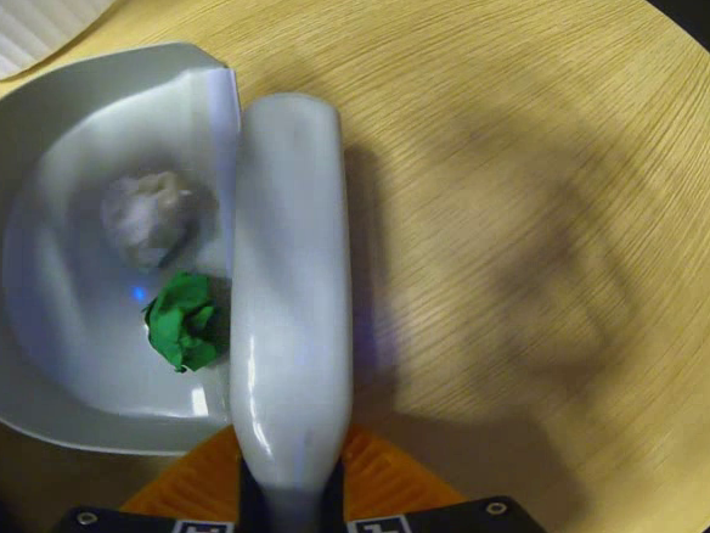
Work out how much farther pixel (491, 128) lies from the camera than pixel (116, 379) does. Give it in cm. 4.1 cm
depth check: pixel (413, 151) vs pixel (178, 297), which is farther pixel (413, 151)
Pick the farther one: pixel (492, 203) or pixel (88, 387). pixel (492, 203)
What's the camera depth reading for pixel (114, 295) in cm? 14.3 cm
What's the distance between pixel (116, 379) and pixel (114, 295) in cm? 4.1 cm
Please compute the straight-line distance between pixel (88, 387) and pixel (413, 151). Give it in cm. 18.7 cm
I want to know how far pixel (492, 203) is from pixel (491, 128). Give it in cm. 4.5 cm
